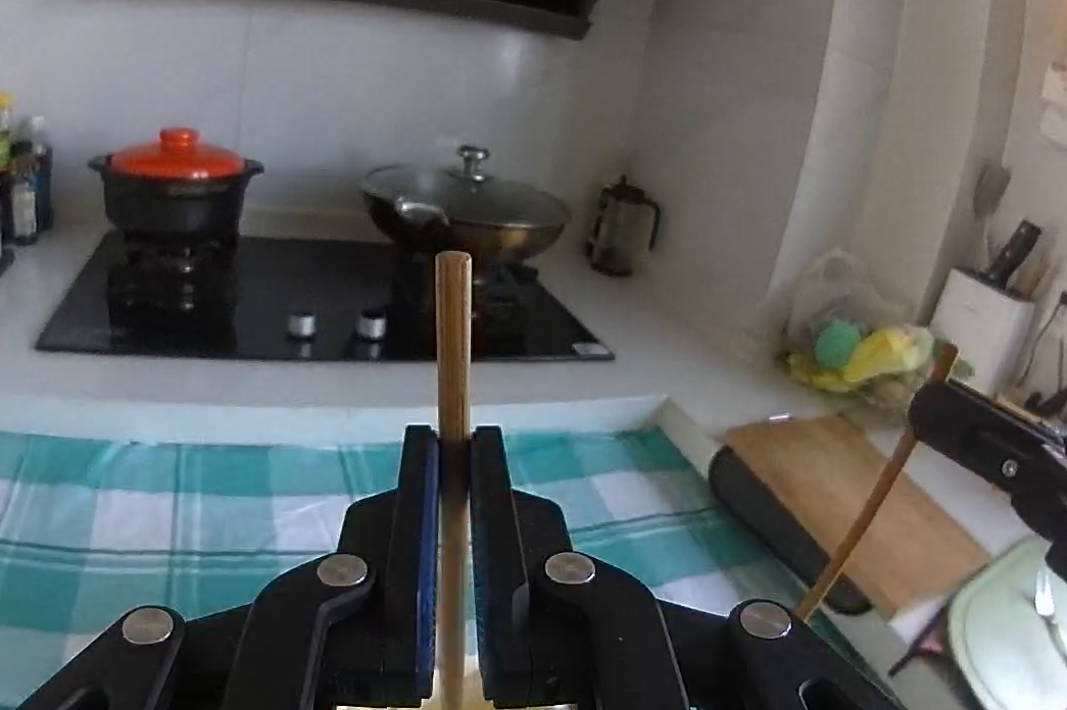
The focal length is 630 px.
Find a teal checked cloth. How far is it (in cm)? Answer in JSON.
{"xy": [23, 546], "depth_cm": 42.7}
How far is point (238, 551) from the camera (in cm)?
49.7
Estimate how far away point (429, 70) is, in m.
1.112
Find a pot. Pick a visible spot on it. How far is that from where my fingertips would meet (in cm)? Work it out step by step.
Where the fingertips would meet: pixel (446, 448), depth: about 13.1 cm
Pot: pixel (523, 223), depth: about 83.3 cm
Ahead = object depth - fingertip depth = 83.3 - 13.1 = 70.2 cm
Right of the fingertips: about 10.1 cm
Down from the fingertips: about -11.6 cm
Straight-line distance = sqrt(ahead^2 + right^2 + down^2) = sqrt(70.2^2 + 10.1^2 + (-11.6)^2) = 71.9 cm
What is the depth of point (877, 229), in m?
0.849
